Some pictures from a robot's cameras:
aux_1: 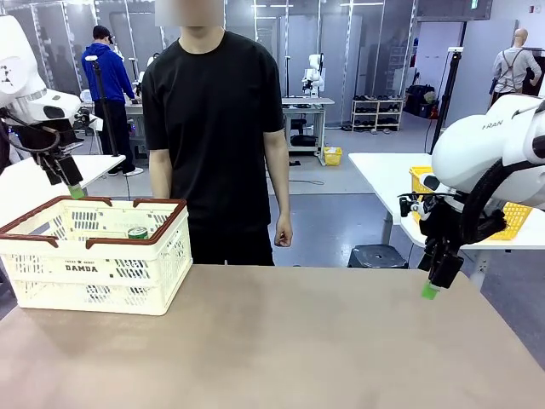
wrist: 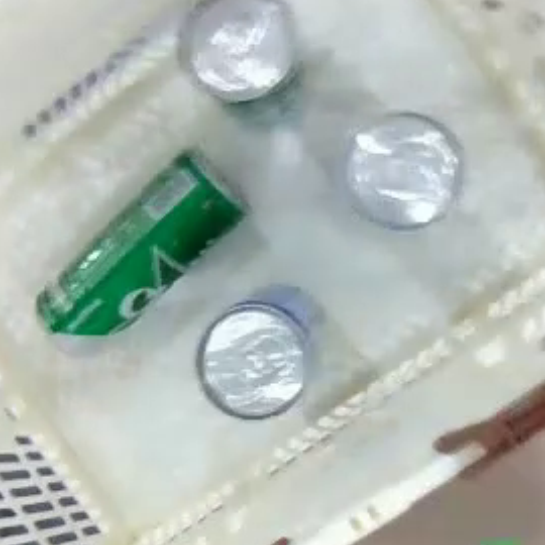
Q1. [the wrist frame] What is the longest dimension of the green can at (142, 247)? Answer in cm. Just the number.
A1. 12.3

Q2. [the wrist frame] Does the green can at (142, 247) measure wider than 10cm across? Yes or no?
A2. no

